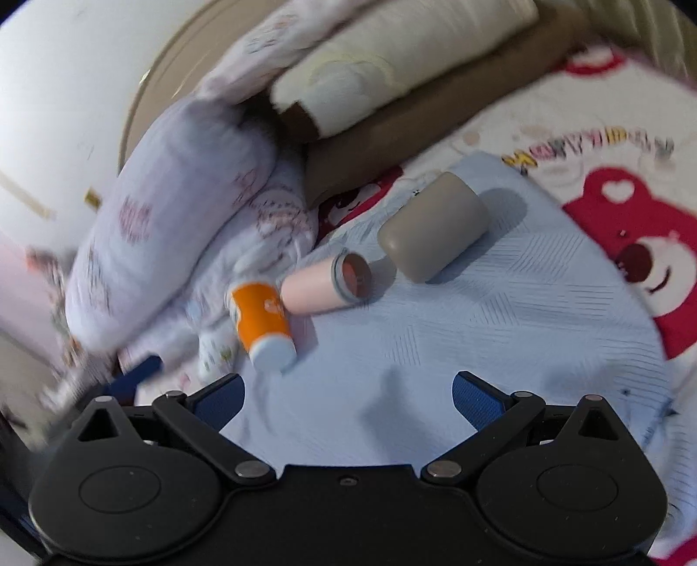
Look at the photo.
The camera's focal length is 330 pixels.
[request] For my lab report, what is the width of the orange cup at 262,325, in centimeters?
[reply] It's about 7.1 cm across.
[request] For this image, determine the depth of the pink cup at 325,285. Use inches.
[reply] Somewhere near 14.4 in.
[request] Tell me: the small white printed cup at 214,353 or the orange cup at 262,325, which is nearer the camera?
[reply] The orange cup, it seems.
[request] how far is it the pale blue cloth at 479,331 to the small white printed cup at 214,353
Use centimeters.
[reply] Best guess: 38.7 cm.
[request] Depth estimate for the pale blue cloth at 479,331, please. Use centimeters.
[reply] Close to 27.1 cm.
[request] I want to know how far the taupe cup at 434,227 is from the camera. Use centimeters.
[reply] The depth is 29.1 cm.
